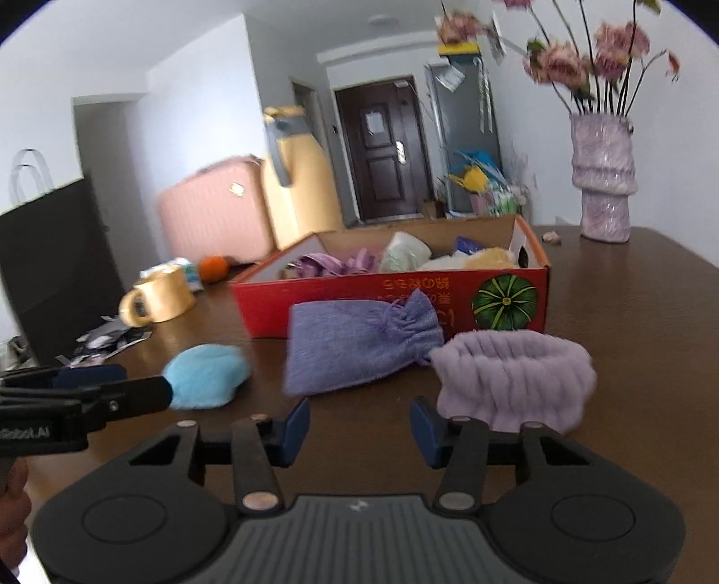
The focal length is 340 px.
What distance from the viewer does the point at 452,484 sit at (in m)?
0.066

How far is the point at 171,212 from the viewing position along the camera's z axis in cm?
67.4

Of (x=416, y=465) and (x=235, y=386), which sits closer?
(x=416, y=465)

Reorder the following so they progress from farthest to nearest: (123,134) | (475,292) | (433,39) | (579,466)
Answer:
(433,39)
(123,134)
(475,292)
(579,466)

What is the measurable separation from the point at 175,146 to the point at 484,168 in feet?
9.706

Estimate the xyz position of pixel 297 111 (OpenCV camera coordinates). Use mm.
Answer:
(-120, -402, 537)

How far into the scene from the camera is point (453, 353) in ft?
0.637

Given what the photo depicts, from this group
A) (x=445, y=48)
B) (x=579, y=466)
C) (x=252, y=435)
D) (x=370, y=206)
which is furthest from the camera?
(x=370, y=206)

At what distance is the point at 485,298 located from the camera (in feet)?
0.892

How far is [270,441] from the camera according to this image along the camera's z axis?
9.6 centimetres

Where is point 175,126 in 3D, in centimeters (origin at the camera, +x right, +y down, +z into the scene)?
(-189.5, -201.2, 259.8)

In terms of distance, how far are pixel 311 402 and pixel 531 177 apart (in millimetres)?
2031

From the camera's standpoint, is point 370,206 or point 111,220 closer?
point 111,220

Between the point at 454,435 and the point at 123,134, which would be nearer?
the point at 454,435

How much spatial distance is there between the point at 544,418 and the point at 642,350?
0.162 metres

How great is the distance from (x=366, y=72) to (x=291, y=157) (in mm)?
4679

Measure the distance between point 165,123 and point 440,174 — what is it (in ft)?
11.886

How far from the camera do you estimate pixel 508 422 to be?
173 millimetres

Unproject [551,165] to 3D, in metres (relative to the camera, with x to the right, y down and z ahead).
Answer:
(0.939, -0.775, 1.324)

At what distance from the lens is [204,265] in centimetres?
64.9

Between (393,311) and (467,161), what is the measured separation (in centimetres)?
280.5

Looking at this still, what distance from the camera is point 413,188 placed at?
14.953ft

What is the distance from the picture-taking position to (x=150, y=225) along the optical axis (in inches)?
127.57
